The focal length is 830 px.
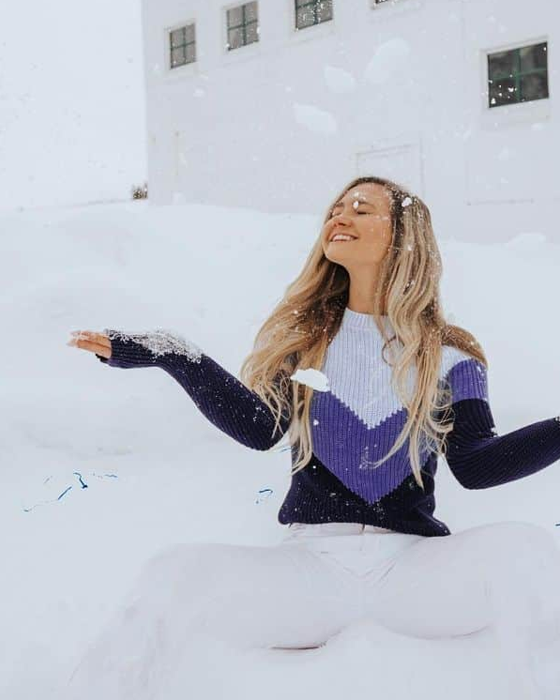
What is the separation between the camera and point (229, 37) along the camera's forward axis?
1354 cm

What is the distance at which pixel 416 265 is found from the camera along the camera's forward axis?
89.7 inches

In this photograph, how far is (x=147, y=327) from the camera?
430 cm

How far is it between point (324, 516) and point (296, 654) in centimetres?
35

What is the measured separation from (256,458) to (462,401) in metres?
1.55

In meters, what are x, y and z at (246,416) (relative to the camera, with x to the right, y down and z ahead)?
(-0.09, 0.18, 2.17)

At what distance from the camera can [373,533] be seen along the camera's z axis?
2.03 metres

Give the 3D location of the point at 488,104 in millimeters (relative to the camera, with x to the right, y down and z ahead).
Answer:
(2549, -2978, 10220)

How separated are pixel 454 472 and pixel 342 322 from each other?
1.73 ft

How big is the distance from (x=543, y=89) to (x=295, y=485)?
345 inches

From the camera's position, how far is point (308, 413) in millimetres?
2172

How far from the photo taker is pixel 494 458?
6.68ft

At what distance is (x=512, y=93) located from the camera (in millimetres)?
9973

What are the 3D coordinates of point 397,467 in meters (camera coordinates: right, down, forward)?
(0.30, 0.30, 2.08)

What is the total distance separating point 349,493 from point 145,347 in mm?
633

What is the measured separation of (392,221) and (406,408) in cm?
54

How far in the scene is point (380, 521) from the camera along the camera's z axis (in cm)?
206

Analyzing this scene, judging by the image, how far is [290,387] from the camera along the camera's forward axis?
2.22 metres
